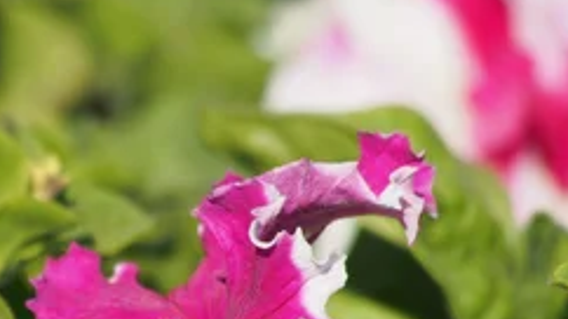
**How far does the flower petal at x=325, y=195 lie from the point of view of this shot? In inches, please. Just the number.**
11.9

